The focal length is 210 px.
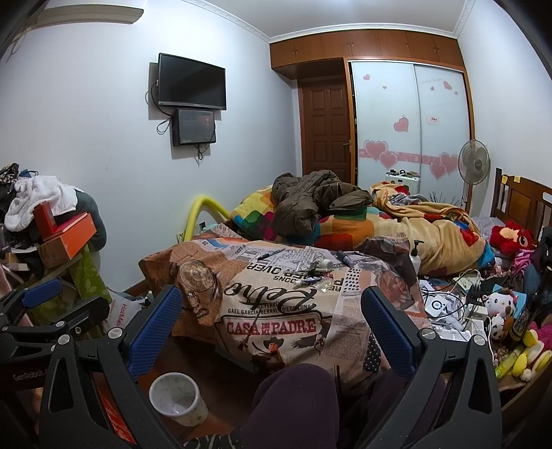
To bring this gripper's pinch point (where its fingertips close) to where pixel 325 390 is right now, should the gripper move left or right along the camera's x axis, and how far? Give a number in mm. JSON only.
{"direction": "right", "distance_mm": 97}

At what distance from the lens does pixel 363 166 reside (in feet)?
7.36

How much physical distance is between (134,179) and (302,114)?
2.72 m

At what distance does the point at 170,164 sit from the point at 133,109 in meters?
0.53

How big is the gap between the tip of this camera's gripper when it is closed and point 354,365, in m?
0.45

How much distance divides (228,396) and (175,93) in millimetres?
1823

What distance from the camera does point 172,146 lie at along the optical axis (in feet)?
4.61

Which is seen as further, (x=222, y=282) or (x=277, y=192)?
(x=277, y=192)

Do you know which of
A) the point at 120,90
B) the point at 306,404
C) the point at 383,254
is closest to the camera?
the point at 306,404

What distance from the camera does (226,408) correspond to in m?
0.60

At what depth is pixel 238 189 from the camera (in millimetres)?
2159

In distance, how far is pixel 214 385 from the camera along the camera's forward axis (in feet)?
2.32

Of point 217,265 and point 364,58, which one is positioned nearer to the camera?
point 217,265

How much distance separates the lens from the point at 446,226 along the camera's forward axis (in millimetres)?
720

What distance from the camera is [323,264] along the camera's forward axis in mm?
661

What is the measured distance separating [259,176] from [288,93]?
1551 millimetres

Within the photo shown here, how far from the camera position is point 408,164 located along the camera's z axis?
1.97m

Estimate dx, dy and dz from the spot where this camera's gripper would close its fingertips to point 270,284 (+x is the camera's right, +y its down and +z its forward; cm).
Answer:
(0.2, 13.2, 50.3)

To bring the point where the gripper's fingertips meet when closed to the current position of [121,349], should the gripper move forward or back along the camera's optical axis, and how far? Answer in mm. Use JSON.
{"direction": "back", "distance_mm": 64}

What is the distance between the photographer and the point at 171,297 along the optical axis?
107mm

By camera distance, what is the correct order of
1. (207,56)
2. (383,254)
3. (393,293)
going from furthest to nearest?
(207,56) > (383,254) > (393,293)

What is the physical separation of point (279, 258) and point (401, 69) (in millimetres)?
2564

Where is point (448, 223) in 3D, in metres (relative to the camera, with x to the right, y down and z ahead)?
(0.820, -0.024, 0.723)

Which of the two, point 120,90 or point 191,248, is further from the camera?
point 120,90

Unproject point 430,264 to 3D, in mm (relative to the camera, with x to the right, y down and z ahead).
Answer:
(654, 143, 676)

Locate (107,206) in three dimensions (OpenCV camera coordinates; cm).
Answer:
(-101.4, -13.8, 104.0)

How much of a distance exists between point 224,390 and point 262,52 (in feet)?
10.73
